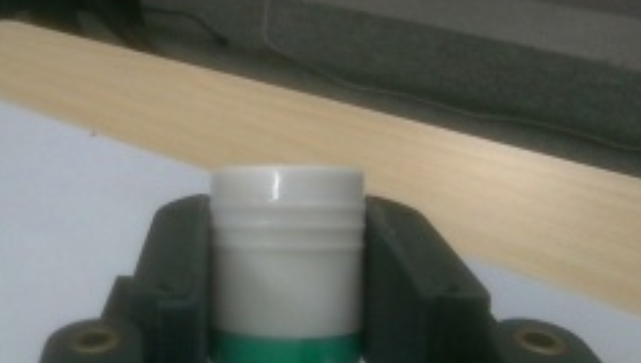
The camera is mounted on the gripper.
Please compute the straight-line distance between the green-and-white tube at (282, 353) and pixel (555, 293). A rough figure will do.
Measured in 3D, the distance from the green-and-white tube at (282, 353) to pixel (555, 293) is 22 centimetres.
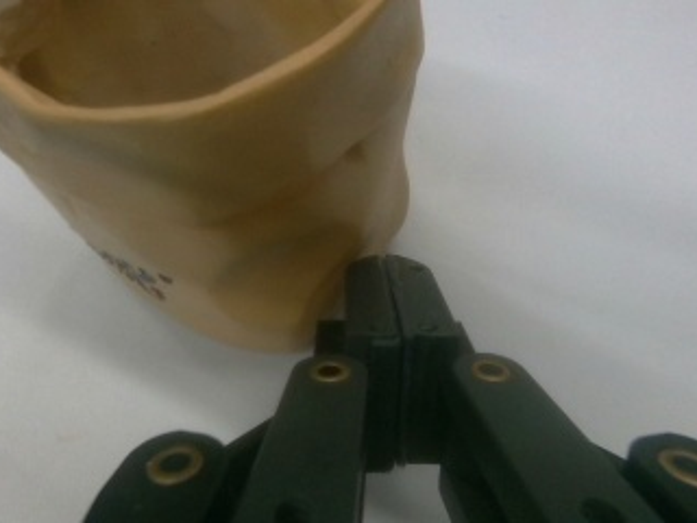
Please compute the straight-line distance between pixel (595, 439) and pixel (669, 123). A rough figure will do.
Measured in 3D, the distance from pixel (595, 439) to pixel (669, 123) is 10 centimetres.
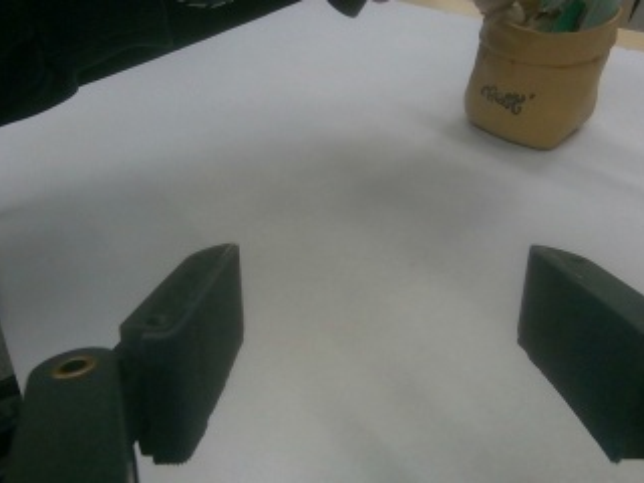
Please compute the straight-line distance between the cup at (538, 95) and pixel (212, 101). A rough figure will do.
Measured in 3D, the distance from the cup at (538, 95) to pixel (212, 101) is 28 centimetres.
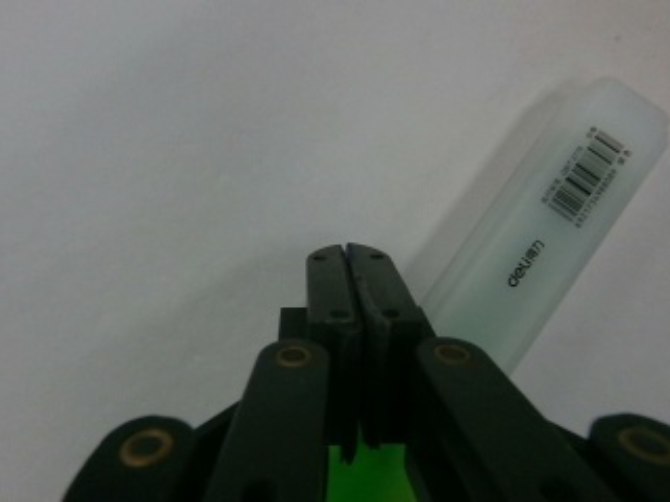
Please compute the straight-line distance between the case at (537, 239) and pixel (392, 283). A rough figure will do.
Measured in 3D, the distance from the case at (537, 239) to pixel (392, 283) is 5 centimetres.
